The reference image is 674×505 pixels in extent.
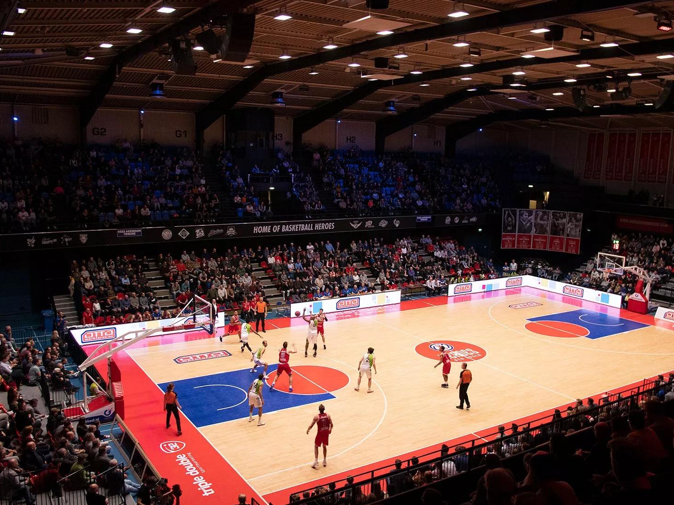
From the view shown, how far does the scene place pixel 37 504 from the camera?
1066 centimetres

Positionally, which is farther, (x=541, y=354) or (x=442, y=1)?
(x=541, y=354)

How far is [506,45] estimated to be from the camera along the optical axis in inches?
850

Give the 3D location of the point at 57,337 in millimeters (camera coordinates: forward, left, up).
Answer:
(22021, 10014, -3044)

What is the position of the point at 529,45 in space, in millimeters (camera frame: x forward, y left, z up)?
(21372, -6840, 7344)

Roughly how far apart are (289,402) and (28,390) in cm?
741

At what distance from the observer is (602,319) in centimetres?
3085

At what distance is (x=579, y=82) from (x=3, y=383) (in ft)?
84.1

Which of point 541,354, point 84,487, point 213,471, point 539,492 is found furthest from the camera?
point 541,354

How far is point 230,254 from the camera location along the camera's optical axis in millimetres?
32822

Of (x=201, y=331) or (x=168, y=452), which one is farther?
(x=201, y=331)

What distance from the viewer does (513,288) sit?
3830cm

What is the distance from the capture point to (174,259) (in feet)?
106

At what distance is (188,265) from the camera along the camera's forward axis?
102 feet

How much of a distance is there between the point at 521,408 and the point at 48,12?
1677 centimetres

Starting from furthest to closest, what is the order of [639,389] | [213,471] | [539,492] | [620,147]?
[620,147] → [639,389] → [213,471] → [539,492]

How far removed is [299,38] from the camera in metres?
21.4

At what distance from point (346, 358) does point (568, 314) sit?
1459 centimetres

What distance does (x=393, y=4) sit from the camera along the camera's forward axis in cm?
1681

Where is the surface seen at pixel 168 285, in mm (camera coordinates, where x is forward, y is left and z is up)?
(29963, 8229, -1623)

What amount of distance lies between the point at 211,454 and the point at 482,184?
114 feet

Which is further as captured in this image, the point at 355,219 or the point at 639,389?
the point at 355,219

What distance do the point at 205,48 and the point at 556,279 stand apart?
2982 cm
